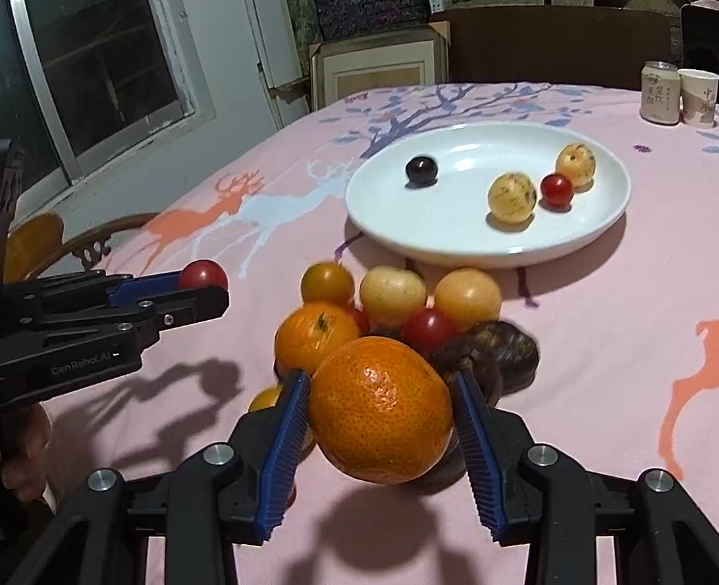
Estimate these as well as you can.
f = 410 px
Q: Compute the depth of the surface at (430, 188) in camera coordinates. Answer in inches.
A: That's 15.3 in.
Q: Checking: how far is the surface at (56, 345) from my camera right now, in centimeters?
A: The surface at (56, 345) sits about 12.6 cm away.
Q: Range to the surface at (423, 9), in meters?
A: That's 1.336 m.
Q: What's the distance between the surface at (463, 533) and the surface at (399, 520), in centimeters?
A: Best guess: 3.0 cm.
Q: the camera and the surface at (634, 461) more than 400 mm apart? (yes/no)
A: No.
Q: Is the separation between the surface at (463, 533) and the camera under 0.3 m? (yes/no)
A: Yes.
